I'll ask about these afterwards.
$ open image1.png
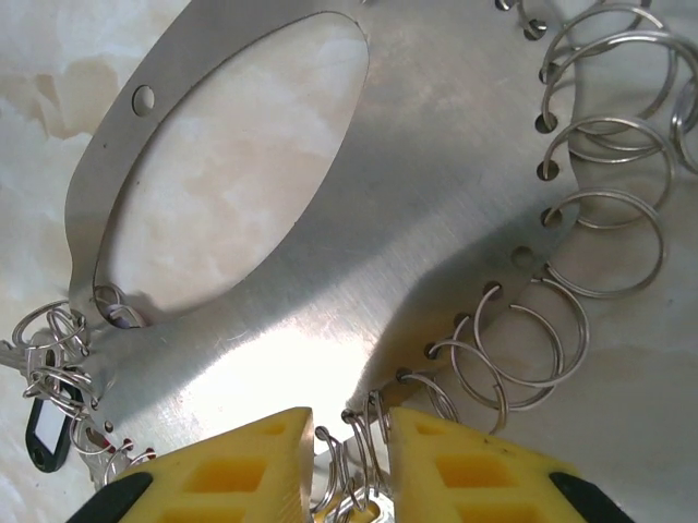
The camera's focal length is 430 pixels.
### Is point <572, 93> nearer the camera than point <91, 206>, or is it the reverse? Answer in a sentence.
Checking point <572, 93> against point <91, 206>, the one with less depth is point <572, 93>.

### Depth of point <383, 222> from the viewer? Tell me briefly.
The image puts point <383, 222> at a depth of 10.6 cm.

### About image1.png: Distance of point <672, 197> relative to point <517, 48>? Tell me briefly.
As the crow flies, point <517, 48> to point <672, 197> is 4.3 cm.

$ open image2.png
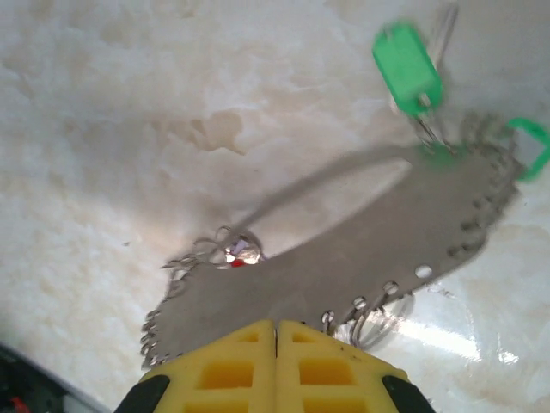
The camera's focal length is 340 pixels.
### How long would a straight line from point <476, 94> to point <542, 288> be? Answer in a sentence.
Measured point to point, point <476, 94> and point <542, 288> are 9.9 cm apart.

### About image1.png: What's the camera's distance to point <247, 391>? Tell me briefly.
The depth of point <247, 391> is 12.5 cm.

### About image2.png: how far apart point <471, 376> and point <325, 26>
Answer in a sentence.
Measured point to point, point <471, 376> and point <325, 26> are 20.7 cm apart.

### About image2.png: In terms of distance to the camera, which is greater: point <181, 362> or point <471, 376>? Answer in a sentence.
Between point <181, 362> and point <471, 376>, the more distant from the lens is point <471, 376>.

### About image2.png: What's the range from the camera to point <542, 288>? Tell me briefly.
The image puts point <542, 288> at a depth of 16.2 cm.

